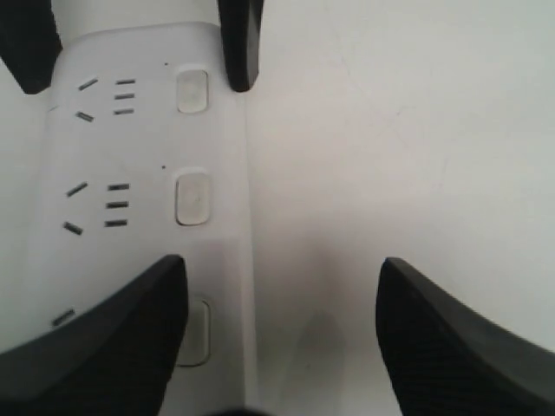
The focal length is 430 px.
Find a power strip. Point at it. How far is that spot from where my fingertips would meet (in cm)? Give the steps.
Where the fingertips would meet: at (282, 310), depth ~ 12.0 cm
Power strip: at (143, 178), depth ~ 14.7 cm
Ahead = object depth - fingertip depth = 14.7 - 12.0 = 2.7 cm
Right of the fingertips ~ -4.7 cm
Down from the fingertips ~ -3.8 cm
Straight-line distance = sqrt(ahead**2 + right**2 + down**2) = sqrt(2.7**2 + (-4.7)**2 + (-3.8)**2) = 6.6 cm
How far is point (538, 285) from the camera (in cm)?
15.4
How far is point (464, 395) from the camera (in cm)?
7.0
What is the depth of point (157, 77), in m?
0.161
